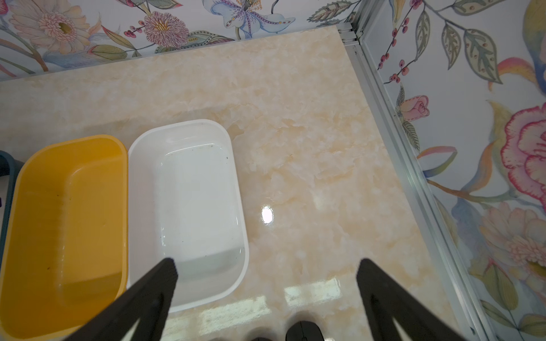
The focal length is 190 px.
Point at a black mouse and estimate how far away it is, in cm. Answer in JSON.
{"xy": [304, 330], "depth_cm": 27.2}
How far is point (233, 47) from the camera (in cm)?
44.5
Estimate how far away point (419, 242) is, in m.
0.33
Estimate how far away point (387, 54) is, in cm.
44.9
